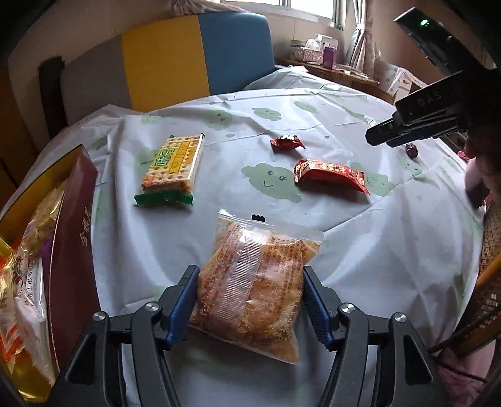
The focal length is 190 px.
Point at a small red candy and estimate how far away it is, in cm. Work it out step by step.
Pixel: (288, 142)
Edge pixels: (270, 144), (300, 140)
Size in the image = sqrt((300 - 270)^2 + (144 - 140)^2) = 30 px
Real size: about 3.6 cm
Depth = focal length * real size / size in the image = 190 * 3.6 / 30 = 22.8 cm
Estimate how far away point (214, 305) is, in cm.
9.0
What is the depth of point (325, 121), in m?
0.29
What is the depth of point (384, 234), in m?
0.14
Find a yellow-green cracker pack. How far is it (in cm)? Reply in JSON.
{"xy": [170, 166], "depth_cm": 16.7}
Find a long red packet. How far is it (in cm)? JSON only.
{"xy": [329, 173], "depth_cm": 17.0}
